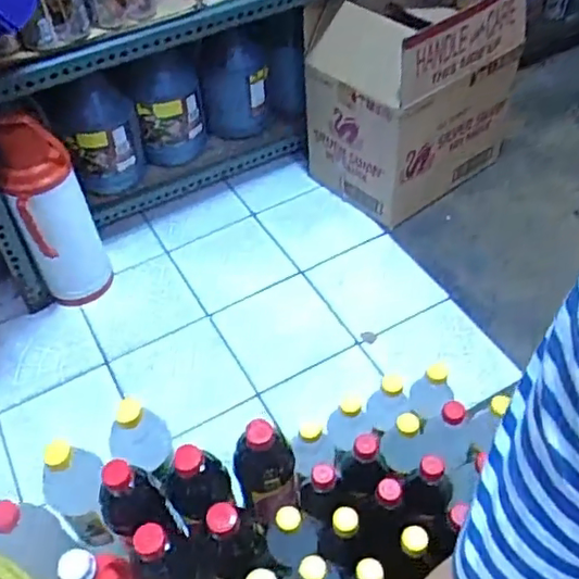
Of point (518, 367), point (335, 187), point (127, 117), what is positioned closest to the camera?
point (518, 367)

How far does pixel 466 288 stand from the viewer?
1208 mm

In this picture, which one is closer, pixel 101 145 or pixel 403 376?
pixel 403 376

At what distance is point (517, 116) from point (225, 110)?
0.64 metres

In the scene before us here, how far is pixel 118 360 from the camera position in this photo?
3.860 feet

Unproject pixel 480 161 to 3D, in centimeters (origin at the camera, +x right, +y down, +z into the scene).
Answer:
(39.7, -26.6, 137.2)

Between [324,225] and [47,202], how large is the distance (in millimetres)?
595

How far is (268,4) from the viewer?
1059mm

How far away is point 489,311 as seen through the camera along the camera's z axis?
1.19 metres

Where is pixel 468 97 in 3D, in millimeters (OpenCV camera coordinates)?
(334, -359, 1229)

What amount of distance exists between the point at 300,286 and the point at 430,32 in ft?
1.64

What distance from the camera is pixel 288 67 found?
1320 mm

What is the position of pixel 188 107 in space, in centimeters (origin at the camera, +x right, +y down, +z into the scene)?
(-19.9, -36.0, 128.3)

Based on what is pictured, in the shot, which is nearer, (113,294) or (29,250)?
(29,250)

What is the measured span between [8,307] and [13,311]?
1.2 cm

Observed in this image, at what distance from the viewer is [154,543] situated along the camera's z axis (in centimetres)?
68.5

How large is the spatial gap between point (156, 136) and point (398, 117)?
487mm

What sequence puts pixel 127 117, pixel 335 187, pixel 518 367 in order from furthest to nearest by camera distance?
pixel 335 187 > pixel 127 117 > pixel 518 367

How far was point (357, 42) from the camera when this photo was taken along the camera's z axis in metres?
1.18

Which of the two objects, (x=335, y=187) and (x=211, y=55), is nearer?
(x=211, y=55)

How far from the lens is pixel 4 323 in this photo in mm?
1250

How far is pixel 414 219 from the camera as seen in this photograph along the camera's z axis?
4.351 feet

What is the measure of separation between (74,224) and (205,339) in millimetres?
323
